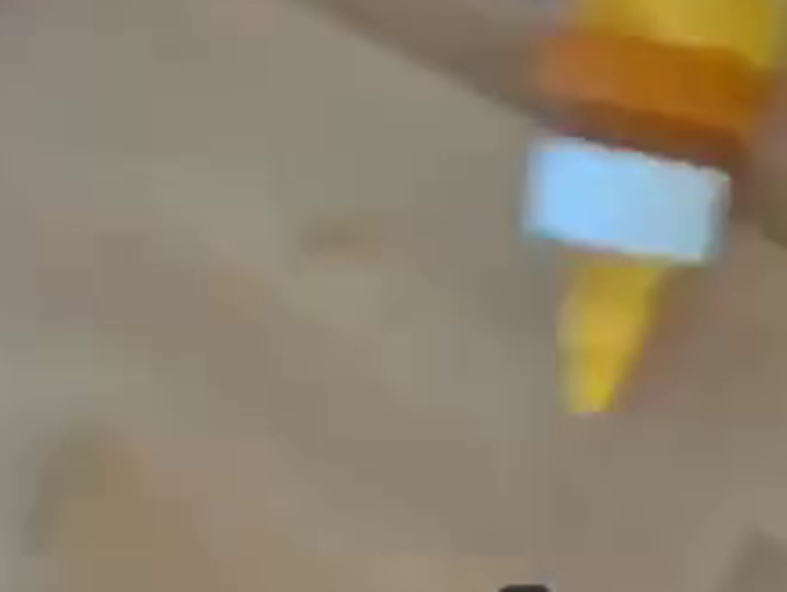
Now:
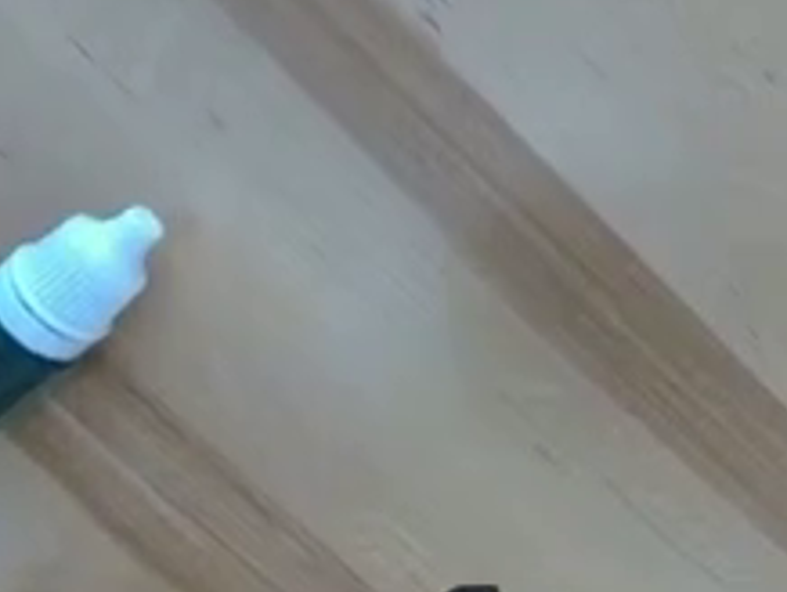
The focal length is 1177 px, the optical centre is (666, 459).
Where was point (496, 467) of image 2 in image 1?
out of view
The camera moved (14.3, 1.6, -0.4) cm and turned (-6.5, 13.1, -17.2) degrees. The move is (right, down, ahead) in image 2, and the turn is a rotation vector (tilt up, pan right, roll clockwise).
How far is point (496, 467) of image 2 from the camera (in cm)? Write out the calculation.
Same point in image 1: out of view, so can't triangulate
Estimated depth ≈ 18.4 cm
